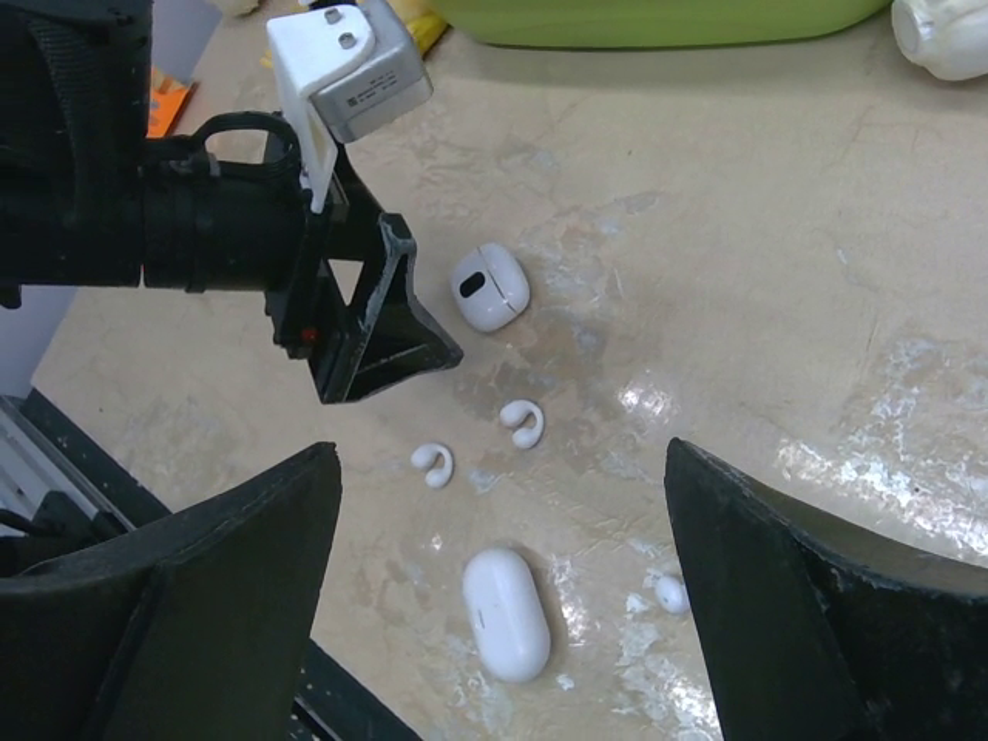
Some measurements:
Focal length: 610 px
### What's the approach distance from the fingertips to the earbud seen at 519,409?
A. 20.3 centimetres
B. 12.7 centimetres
B.

